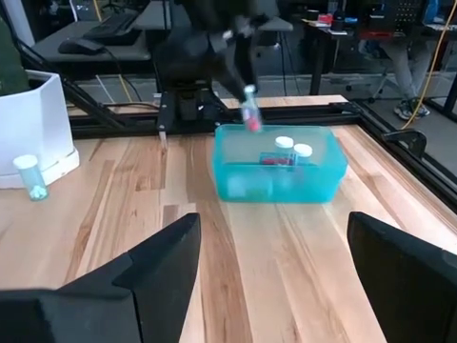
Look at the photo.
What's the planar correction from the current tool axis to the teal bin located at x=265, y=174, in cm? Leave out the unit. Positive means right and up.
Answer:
1.0, -9.2
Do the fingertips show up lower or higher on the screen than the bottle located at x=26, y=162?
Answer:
lower
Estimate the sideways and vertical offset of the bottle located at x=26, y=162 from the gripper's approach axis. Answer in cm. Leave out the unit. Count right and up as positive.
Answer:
-29.7, -7.0
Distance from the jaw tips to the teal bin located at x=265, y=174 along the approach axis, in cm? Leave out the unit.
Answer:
28.5
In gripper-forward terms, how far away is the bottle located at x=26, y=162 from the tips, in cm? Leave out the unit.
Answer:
27.2
